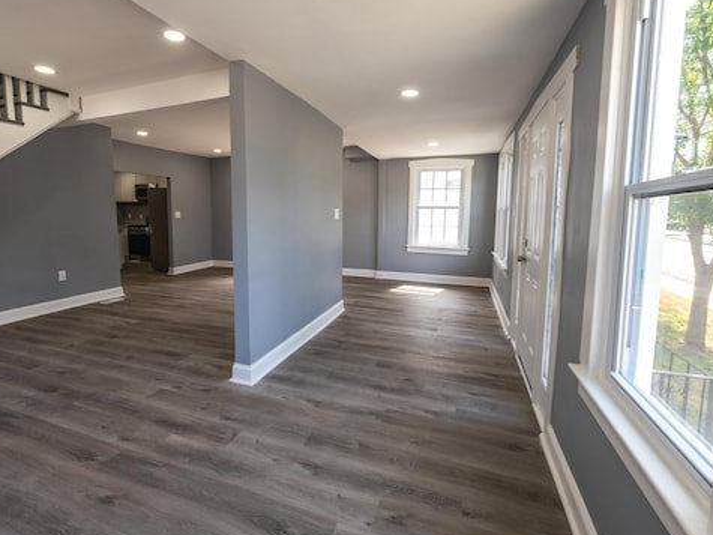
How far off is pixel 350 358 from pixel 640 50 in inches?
107

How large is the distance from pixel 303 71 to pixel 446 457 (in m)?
2.68

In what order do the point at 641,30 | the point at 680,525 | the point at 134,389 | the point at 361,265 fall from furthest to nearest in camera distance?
the point at 361,265, the point at 134,389, the point at 641,30, the point at 680,525

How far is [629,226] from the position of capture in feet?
4.43

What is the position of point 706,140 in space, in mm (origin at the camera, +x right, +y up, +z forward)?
(938, 345, 1014)

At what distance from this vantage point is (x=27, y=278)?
13.0 feet

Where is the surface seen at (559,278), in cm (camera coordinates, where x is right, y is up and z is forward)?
(109, -6, 202)

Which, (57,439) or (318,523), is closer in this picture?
(318,523)

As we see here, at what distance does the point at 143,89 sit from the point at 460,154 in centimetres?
484

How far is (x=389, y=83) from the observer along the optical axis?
2.86m

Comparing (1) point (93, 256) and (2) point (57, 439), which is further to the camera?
(1) point (93, 256)

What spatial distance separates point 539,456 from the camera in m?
2.04

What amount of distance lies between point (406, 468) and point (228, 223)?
6.73 metres

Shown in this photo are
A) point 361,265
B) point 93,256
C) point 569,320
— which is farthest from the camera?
point 361,265

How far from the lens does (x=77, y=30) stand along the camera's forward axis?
226cm

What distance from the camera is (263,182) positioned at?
269 centimetres

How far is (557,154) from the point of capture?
2.27 metres

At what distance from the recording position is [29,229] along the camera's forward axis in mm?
3916

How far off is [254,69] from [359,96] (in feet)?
3.38

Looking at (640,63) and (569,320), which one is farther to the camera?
(569,320)

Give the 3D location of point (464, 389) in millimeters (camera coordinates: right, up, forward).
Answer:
(786, -897, 2756)

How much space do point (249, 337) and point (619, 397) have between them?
2191mm

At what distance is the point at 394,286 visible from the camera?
6.33 metres
